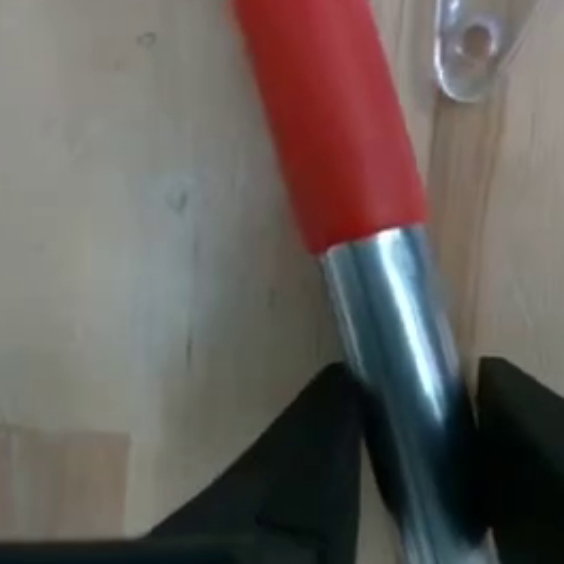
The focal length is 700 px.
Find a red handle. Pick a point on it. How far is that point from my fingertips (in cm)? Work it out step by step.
Where the fingertips would meet: pixel (429, 397), depth: about 10.9 cm
Red handle: pixel (349, 167), depth: about 9.1 cm
Forward = object depth - fingertip depth = 9.1 - 10.9 = -1.8 cm
Right of the fingertips: about -1.2 cm
Down from the fingertips: about -3.3 cm
Total distance = sqrt(forward^2 + right^2 + down^2) = sqrt((-1.8)^2 + (-1.2)^2 + (-3.3)^2) = 3.9 cm
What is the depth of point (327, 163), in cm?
9.1
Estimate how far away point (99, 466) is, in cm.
10.0
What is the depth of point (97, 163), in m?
0.099
